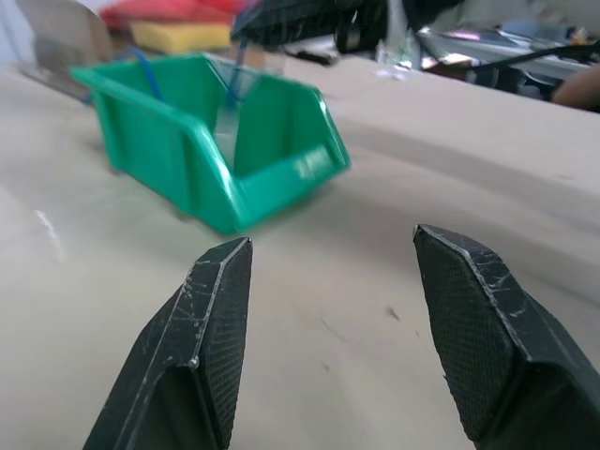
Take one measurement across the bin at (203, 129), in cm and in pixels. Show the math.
Physical size ≈ 16.6 cm
Opposite edges: (116, 168), (307, 84)
Size in pixels = √((307 - 116)² + (168 - 84)²) = 209 px
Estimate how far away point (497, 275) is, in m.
0.07
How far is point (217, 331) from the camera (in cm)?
6.7
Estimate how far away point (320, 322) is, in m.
0.20
